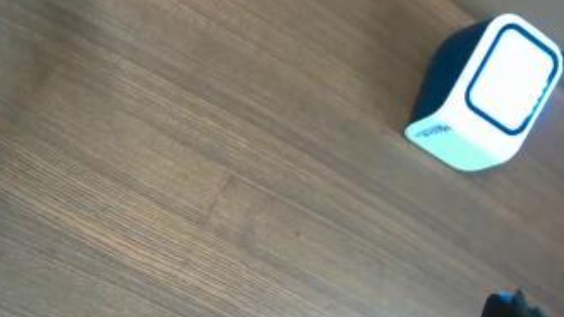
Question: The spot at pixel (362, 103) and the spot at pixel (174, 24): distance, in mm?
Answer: 191

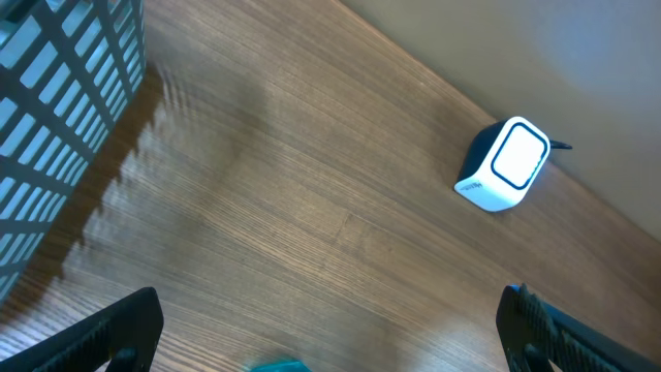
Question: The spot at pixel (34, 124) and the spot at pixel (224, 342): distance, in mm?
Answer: 282

